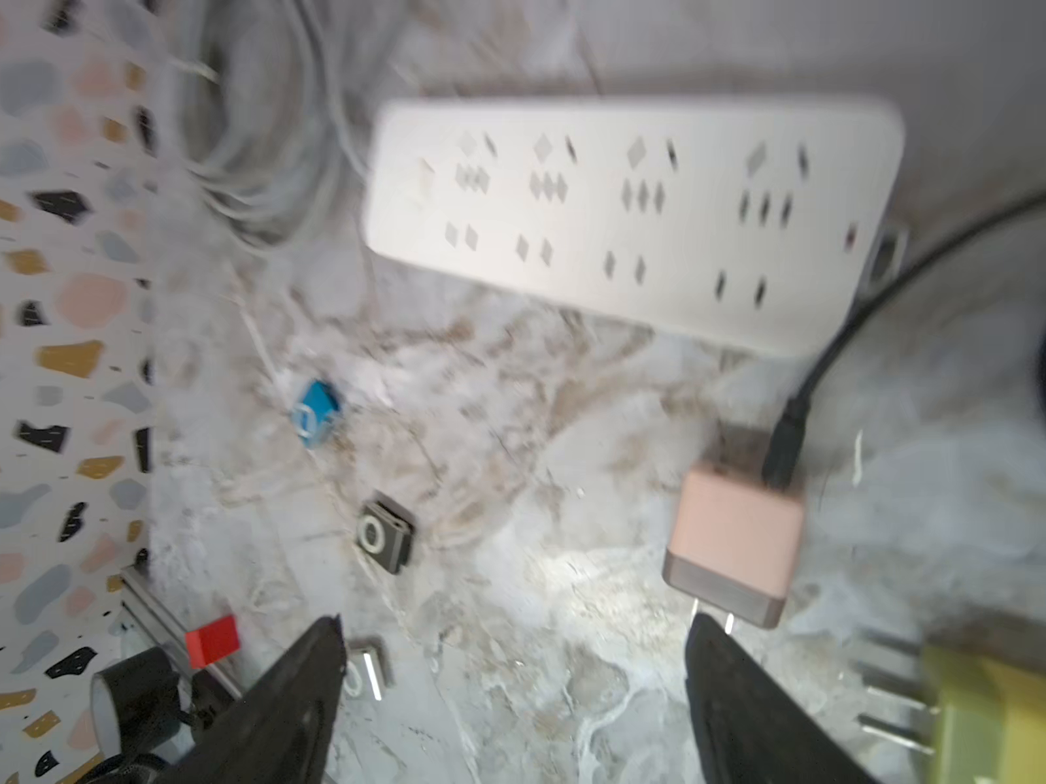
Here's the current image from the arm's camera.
- Estimate the actual length of the white power strip. Give it in m.
- I'd put the white power strip at 0.233 m.
- What's the depth to the white power strip (m)?
- Roughly 0.162 m from the viewpoint.
